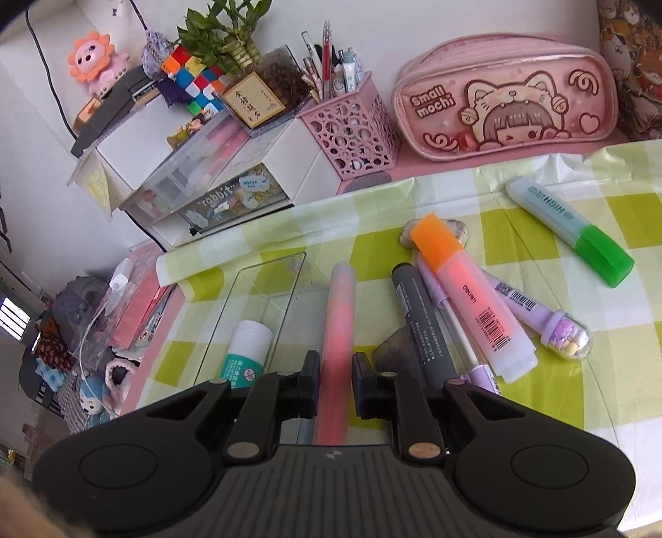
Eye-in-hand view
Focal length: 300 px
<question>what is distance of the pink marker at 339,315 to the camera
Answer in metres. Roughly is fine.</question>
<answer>0.16 m.</answer>
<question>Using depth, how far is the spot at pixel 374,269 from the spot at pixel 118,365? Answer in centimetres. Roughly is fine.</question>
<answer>67 cm.</answer>
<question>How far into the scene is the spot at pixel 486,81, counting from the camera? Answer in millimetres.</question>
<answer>184 mm.</answer>
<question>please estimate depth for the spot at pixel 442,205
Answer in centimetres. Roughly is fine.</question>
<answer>24 cm.</answer>
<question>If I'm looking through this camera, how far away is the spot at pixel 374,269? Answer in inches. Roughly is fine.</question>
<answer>9 in.</answer>
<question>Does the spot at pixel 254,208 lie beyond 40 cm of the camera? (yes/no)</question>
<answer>No.</answer>
